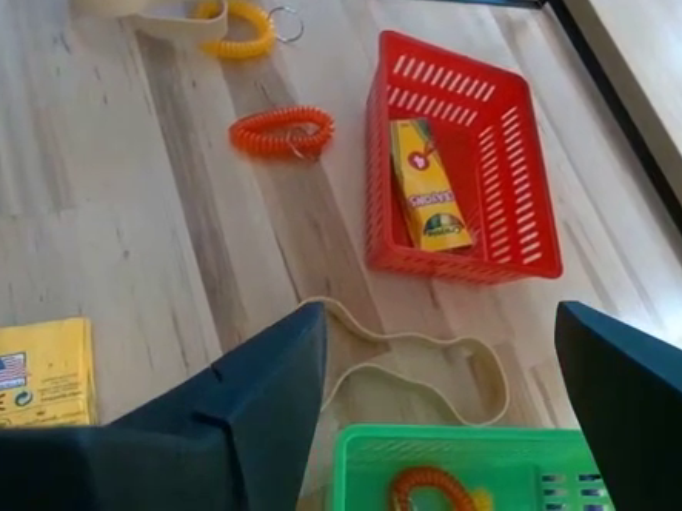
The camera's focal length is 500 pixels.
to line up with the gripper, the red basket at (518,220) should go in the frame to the left.
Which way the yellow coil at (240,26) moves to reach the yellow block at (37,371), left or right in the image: left.
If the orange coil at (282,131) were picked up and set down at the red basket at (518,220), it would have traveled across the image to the right.
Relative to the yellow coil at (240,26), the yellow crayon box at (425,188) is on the right in the image.
